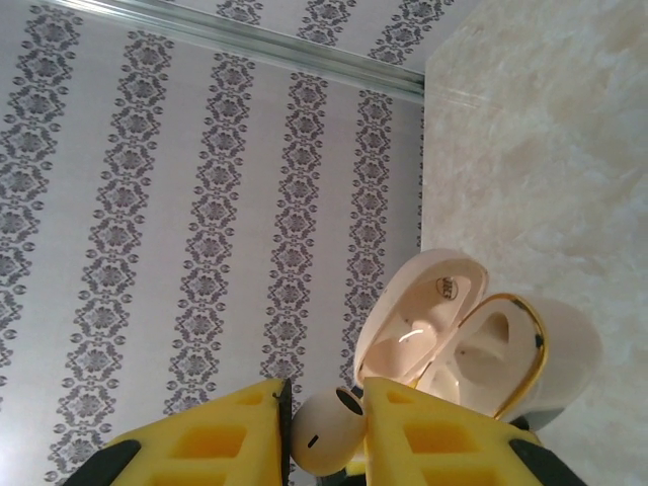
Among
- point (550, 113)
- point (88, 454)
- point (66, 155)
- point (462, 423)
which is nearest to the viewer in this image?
point (462, 423)

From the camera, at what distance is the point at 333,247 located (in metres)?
0.694

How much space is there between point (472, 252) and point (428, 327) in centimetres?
45.8

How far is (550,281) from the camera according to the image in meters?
0.409

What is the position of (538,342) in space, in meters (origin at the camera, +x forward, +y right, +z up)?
(0.082, 0.045, -0.020)

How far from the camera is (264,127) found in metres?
0.690

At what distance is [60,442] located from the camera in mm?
530

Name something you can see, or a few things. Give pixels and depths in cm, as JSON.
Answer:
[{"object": "earbud", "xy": [326, 433], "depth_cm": 8.3}, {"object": "open case", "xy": [496, 349], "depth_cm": 9.1}]

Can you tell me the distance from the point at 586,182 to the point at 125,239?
1.949 feet

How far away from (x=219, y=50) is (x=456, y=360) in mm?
724

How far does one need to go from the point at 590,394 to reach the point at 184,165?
604 mm

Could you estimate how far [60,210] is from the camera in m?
0.572

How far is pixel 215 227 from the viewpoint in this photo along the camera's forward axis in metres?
0.638

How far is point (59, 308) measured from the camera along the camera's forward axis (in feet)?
1.815

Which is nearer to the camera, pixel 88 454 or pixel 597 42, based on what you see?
pixel 597 42

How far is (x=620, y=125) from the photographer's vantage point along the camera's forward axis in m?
0.357

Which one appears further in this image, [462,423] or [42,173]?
[42,173]

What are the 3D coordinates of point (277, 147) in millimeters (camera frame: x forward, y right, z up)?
(691, -80, 173)
